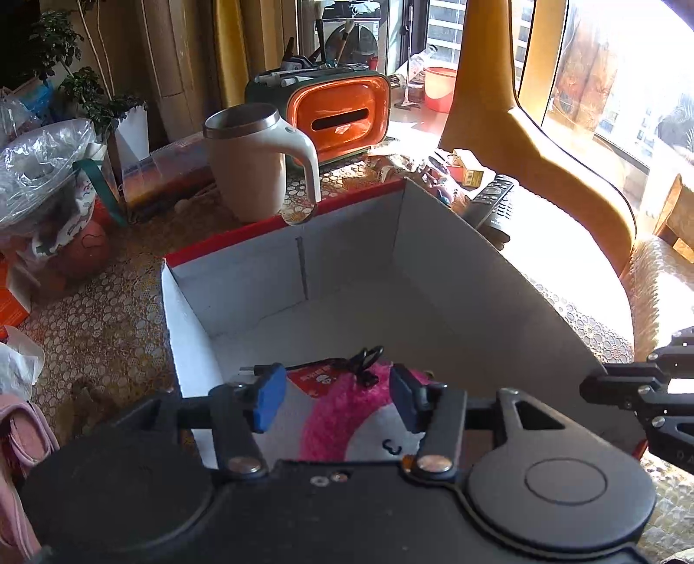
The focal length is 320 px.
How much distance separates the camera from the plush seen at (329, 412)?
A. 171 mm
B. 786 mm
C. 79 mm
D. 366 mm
A
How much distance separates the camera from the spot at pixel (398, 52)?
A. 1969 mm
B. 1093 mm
A
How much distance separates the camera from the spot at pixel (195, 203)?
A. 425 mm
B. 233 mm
A
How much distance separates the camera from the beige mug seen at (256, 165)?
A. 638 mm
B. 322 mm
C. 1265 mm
B
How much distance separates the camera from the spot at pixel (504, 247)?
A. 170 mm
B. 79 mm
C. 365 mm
C
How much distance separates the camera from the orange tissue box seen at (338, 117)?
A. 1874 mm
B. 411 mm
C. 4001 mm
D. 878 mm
B
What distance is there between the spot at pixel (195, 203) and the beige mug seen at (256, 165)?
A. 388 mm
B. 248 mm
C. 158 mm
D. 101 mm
C
